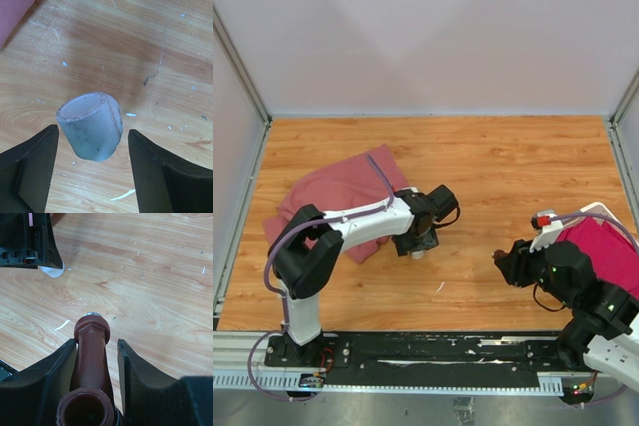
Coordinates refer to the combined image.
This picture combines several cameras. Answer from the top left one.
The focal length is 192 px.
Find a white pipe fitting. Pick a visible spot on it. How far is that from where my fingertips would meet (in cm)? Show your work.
Where the fingertips would meet: at (92, 132), depth ≈ 14.9 cm
White pipe fitting: at (90, 126), depth ≈ 11.3 cm
Forward = object depth − fingertip depth = 11.3 − 14.9 = -3.6 cm
Right of the fingertips ≈ -0.1 cm
Down from the fingertips ≈ -0.8 cm
Straight-line distance = √(forward² + right² + down²) = √((-3.6)² + (-0.1)² + (-0.8)²) = 3.7 cm
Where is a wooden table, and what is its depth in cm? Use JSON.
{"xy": [191, 53], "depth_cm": 14.0}
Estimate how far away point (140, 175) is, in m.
0.107
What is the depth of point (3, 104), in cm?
16.6
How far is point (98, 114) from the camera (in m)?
0.111
